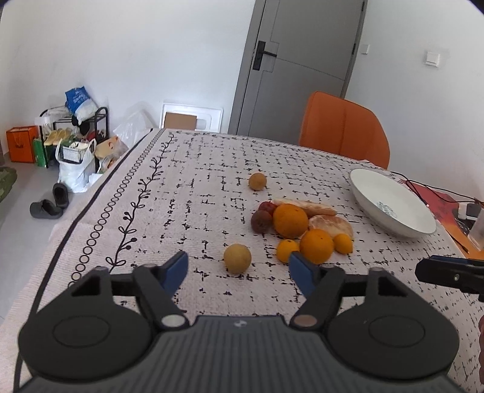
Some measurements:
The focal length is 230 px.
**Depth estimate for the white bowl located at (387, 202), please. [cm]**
39.3 cm

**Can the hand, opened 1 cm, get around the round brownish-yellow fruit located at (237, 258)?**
no

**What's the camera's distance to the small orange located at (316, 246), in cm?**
22.1 cm

